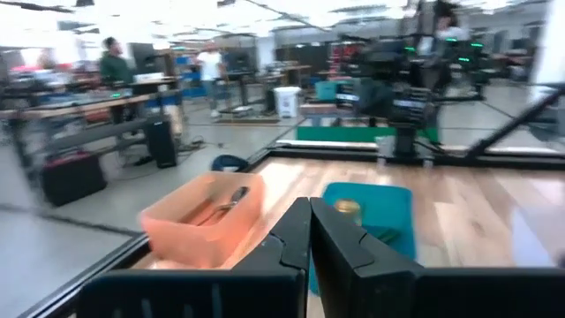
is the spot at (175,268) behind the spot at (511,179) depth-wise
No.
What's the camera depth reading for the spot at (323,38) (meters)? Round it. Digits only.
4.8
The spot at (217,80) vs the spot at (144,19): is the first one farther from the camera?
Yes.
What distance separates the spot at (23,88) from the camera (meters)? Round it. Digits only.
3.3
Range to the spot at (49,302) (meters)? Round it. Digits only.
0.3
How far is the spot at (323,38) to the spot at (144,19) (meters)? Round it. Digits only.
2.9
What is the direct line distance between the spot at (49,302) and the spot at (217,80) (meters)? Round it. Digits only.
5.4
